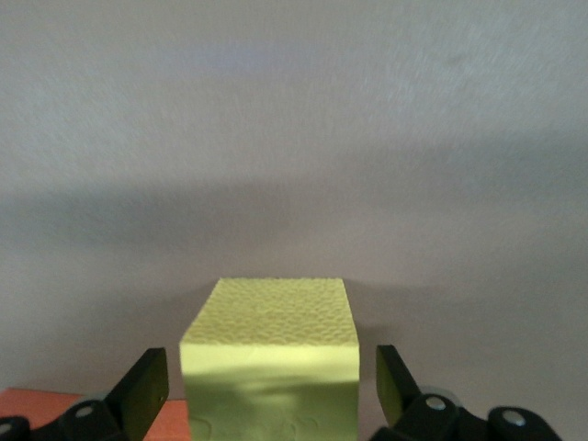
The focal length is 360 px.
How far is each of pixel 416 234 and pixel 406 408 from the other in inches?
3.17

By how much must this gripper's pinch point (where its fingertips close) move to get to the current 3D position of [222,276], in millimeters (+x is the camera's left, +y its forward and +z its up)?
(25, 10, 33)

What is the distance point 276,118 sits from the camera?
0.157 m

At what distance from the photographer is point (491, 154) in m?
0.158

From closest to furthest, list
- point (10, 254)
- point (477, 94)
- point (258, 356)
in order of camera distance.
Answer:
point (258, 356)
point (477, 94)
point (10, 254)

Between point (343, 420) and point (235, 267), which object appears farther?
point (235, 267)

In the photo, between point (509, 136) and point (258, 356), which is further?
point (509, 136)

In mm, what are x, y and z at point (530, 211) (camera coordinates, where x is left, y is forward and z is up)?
(-108, 163, 5)

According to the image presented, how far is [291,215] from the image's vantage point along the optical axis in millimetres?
166

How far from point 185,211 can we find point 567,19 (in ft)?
0.601

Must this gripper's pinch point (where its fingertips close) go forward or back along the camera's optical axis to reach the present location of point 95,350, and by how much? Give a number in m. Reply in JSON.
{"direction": "forward", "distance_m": 0.021}

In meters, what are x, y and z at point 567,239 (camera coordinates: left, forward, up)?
(-0.127, 0.165, -0.008)

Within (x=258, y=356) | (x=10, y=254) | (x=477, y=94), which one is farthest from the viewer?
(x=10, y=254)

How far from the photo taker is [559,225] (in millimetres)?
164

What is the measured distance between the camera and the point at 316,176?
0.532 ft

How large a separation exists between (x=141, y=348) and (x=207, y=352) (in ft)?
0.290

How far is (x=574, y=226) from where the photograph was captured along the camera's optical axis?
0.164 meters

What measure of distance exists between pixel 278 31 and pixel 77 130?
10.1 centimetres

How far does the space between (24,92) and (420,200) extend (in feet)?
0.608

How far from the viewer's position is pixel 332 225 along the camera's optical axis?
0.547 ft

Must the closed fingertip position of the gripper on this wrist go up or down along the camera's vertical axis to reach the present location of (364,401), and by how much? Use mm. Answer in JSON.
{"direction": "down", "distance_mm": 34}

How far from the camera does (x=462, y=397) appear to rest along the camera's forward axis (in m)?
0.184

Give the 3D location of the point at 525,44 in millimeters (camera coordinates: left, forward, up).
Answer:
(-97, 148, 75)

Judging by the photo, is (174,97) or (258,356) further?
(174,97)

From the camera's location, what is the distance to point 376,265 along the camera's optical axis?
0.170 meters

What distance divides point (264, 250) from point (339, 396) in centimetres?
7.5

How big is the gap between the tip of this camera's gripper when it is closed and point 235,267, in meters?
0.043
